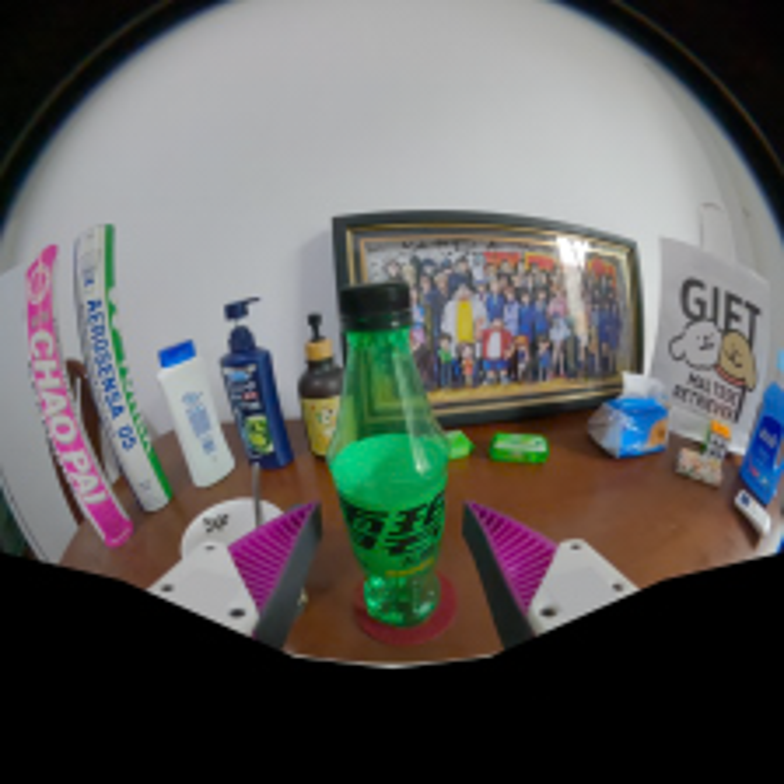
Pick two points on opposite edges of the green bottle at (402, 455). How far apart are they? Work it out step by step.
Actual size ≈ 5.5 cm
Endpoints: (327, 455), (446, 455)
Size in the image = 446 − 327 = 119 px
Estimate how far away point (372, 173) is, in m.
0.432
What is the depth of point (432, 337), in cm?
47.9
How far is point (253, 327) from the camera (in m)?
0.522
